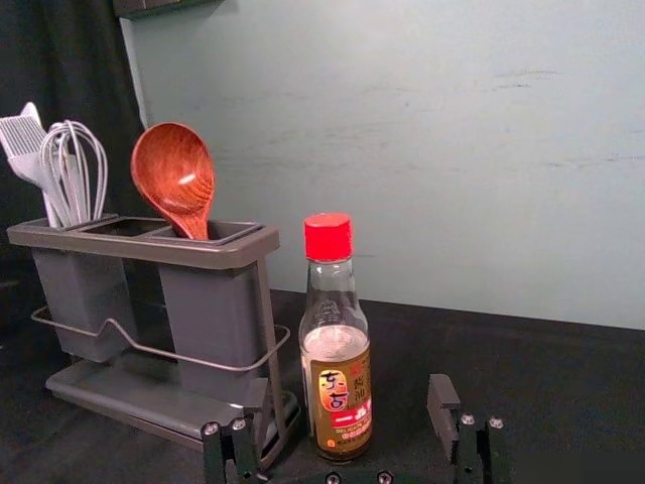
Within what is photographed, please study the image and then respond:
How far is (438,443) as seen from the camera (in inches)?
11.74

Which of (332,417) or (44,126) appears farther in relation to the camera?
(44,126)

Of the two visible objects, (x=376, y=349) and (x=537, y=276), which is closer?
(x=376, y=349)

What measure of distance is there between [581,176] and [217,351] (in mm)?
654

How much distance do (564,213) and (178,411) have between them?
2.187 ft

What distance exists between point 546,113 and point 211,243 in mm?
630

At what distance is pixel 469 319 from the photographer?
449 millimetres

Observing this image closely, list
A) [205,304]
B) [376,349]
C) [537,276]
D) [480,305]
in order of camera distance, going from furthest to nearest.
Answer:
[480,305]
[537,276]
[376,349]
[205,304]

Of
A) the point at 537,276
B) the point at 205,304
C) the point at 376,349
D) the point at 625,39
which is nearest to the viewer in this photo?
the point at 205,304

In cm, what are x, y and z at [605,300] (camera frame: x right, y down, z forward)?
(49.9, 10.2, 69.2)

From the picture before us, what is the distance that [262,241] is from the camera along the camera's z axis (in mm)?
245

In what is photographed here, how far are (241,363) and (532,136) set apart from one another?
24.53 inches

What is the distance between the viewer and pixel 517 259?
728mm

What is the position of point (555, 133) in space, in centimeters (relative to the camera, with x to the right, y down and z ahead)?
(38.4, -18.0, 64.6)

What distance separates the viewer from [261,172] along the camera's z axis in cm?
87.8

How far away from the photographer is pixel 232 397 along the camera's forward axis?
27.9 centimetres

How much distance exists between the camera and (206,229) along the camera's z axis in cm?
28.8

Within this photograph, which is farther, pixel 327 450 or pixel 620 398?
pixel 620 398

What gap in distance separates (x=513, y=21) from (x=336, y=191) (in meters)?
0.418

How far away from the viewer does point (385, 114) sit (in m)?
0.741

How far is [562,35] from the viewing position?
604 millimetres

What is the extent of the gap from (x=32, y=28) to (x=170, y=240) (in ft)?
2.659

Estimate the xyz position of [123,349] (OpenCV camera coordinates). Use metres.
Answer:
(-0.180, 0.097, 0.359)
